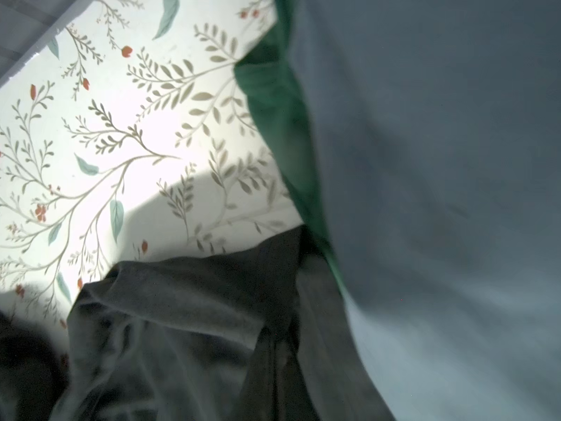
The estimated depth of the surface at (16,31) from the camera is 8 inches.
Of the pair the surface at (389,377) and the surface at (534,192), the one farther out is the surface at (389,377).
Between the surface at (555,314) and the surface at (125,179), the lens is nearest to the surface at (555,314).
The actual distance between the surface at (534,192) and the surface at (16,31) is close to 14 inches.
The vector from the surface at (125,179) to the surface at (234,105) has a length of 4 inches.
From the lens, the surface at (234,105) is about 5 inches away.
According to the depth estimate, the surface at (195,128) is 6 inches from the camera.
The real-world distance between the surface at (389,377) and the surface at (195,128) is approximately 6 inches.
